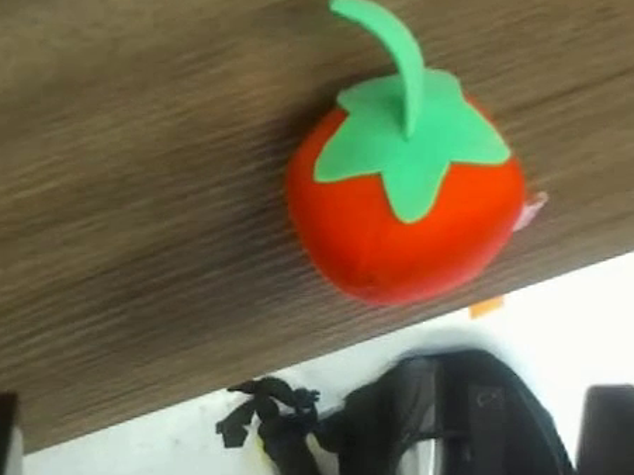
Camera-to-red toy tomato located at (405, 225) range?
approximately 22.4cm

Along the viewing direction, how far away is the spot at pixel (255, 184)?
approximately 26.3cm

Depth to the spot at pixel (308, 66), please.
approximately 24.6cm

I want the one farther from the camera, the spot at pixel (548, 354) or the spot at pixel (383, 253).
the spot at pixel (548, 354)

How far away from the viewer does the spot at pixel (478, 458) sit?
approximately 128.3cm

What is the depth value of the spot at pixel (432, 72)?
approximately 23.5cm

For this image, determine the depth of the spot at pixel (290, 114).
approximately 25.3cm

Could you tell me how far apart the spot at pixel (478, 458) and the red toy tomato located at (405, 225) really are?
approximately 110.6cm

